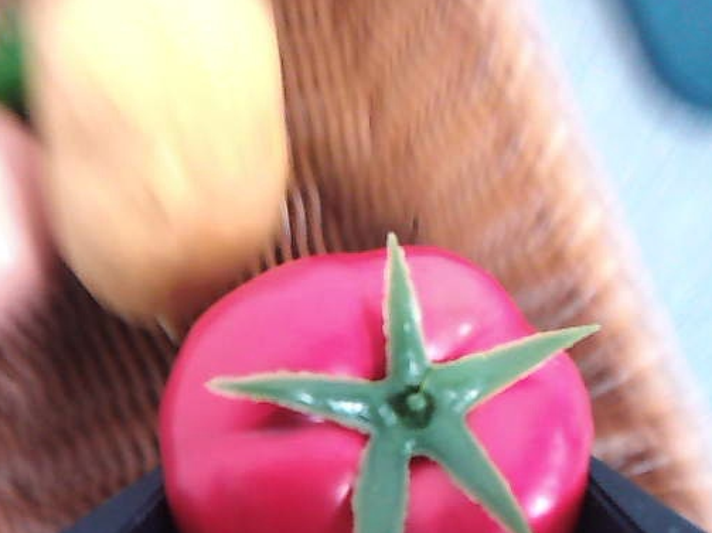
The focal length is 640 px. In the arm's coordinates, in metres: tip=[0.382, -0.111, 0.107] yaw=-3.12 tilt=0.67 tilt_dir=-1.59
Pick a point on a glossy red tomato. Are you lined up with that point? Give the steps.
Glossy red tomato: at (384, 441)
Spot straight below the gripper: (385, 468)
Gap right in the image ≈ 0.000 m
Gap up in the image ≈ 0.003 m
Image right, in the arm's axes = (cos(yaw), sin(yaw)) = (cos(-3.12), sin(-3.12)) = (-1.000, -0.022)
Image up, in the arm's axes = (-sin(yaw), cos(yaw)) = (0.022, -1.000)
Move = gap right × image right + gap up × image up = 0.000 × (-1.000, -0.022) + 0.003 × (0.022, -1.000) = (0.000, -0.003) m
Target = tip + move = (0.382, -0.111) + (0.000, -0.003) = (0.382, -0.114) m
Length of the move = √(0.000² + (-0.003)²) = 0.003 m
Lined up (within 0.02 m)? 0.003 < 0.02, so yes
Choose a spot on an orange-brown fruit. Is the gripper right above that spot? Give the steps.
Orange-brown fruit: at (157, 130)
Spot straight below the gripper: (385, 468)
Gap right in the image ≈ -0.048 m
Gap up in the image ≈ 0.072 m
Image right, in the arm's axes = (cos(yaw), sin(yaw)) = (cos(-3.12), sin(-3.12)) = (-1.000, -0.022)
Image up, in the arm's axes = (-sin(yaw), cos(yaw)) = (0.022, -1.000)
Move = gap right × image right + gap up × image up = -0.048 × (-1.000, -0.022) + 0.072 × (0.022, -1.000) = (0.050, -0.071) m
Target = tip + move = (0.382, -0.111) + (0.050, -0.071) = (0.432, -0.182) m
Length of the move = √(0.050² + (-0.071)²) = 0.087 m
Lined up (within 0.02 m)? 0.087 ≥ 0.02, so no
